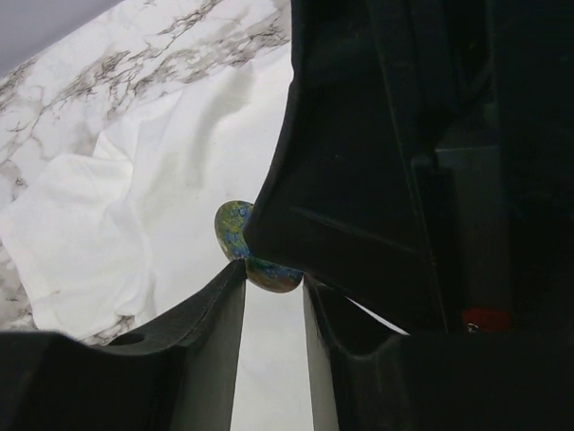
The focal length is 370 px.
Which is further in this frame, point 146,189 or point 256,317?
point 146,189

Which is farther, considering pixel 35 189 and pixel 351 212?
pixel 35 189

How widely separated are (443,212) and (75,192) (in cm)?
43.9

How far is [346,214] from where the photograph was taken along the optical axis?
0.303ft

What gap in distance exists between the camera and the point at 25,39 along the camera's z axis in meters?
0.465

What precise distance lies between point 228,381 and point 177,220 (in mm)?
293

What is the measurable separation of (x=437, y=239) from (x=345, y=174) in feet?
0.097

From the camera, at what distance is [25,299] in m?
0.408

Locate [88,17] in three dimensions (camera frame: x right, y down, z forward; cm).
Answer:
(-25.1, -25.0, 47.2)

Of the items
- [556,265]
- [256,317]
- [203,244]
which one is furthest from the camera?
[203,244]

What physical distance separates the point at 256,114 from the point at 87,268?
0.241m

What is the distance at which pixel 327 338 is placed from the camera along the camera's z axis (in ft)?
0.244

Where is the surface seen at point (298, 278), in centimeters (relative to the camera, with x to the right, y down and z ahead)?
(0.5, 2.5, 14.6)

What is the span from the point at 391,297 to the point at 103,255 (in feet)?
1.217

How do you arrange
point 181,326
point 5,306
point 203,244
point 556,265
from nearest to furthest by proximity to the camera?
1. point 556,265
2. point 181,326
3. point 203,244
4. point 5,306

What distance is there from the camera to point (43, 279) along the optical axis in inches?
15.91

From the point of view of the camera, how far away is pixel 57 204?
418mm

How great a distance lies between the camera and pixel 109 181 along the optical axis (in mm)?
404

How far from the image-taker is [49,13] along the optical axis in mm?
449

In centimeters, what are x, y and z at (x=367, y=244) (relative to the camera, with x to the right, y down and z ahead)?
(2.0, 0.7, 9.1)

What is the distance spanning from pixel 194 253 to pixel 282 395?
0.155 m

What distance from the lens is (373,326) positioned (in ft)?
0.271

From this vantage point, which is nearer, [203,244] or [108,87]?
[203,244]
